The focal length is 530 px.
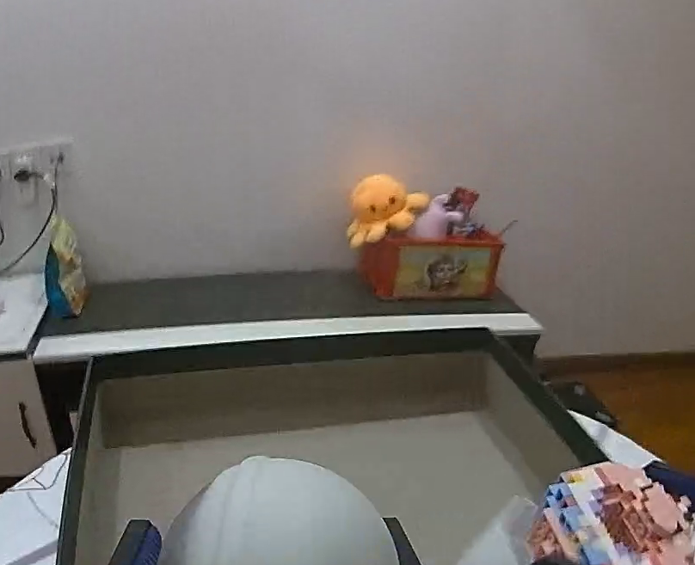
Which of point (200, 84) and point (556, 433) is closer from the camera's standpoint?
point (556, 433)

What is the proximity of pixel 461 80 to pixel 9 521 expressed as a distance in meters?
1.36

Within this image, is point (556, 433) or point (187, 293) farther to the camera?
point (187, 293)

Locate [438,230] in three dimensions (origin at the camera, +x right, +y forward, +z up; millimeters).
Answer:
(214, 1235, 125)

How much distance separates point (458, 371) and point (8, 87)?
1177 millimetres

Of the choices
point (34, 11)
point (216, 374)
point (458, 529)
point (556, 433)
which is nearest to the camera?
point (458, 529)

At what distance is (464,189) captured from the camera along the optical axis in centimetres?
142.3

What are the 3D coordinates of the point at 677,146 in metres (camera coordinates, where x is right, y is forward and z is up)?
(1.166, 1.566, 0.536)

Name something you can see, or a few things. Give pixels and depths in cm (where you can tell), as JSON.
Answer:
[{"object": "yellow plush octopus", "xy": [387, 200], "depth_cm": 120.7}, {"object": "model", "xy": [615, 531]}, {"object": "orange bin", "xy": [430, 265], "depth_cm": 124.6}, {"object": "box", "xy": [73, 484], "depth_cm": 20.0}]

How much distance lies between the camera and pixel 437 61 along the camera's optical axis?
1269 millimetres

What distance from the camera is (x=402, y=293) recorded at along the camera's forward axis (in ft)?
4.12

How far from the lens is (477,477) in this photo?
30.1 cm

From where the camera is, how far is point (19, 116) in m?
1.03

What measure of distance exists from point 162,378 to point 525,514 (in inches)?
8.63

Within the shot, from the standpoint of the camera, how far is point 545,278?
5.312 feet

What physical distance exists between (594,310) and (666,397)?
46.8 cm

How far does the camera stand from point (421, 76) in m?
1.27

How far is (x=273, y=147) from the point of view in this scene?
1245 millimetres
